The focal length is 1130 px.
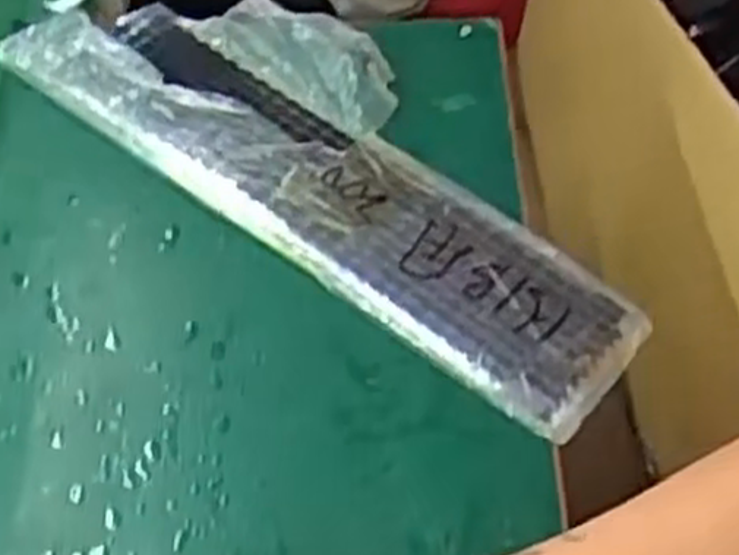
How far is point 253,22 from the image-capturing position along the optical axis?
27.14 inches

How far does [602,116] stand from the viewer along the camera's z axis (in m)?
0.858

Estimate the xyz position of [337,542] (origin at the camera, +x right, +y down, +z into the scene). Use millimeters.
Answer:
(-15, 117, 493)

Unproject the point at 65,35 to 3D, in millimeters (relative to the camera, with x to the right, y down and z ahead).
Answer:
(-182, -144, 668)

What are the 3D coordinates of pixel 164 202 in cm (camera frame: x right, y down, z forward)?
(-11.3, -4.1, 61.7)

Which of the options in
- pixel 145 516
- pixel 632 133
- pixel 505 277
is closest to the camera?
pixel 145 516

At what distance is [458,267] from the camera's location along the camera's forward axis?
57.2cm

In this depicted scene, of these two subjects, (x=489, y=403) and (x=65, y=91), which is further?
(x=65, y=91)

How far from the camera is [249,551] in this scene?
0.487 metres

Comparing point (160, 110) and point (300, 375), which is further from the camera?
point (160, 110)

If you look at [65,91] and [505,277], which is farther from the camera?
[65,91]

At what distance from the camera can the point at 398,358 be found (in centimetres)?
54.5

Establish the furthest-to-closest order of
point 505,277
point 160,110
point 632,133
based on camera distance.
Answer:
point 632,133
point 160,110
point 505,277

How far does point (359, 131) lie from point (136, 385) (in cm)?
20.2

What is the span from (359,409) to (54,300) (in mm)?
172

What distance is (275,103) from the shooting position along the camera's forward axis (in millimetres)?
654

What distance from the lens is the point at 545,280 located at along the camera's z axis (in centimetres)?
56.4

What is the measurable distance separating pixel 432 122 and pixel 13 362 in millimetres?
267

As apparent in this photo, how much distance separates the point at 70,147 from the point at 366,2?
0.511 m

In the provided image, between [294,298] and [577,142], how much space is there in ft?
1.211

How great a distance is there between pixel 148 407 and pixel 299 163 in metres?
0.164

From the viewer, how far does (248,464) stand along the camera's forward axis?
51.0 centimetres

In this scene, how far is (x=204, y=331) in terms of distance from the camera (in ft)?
1.824
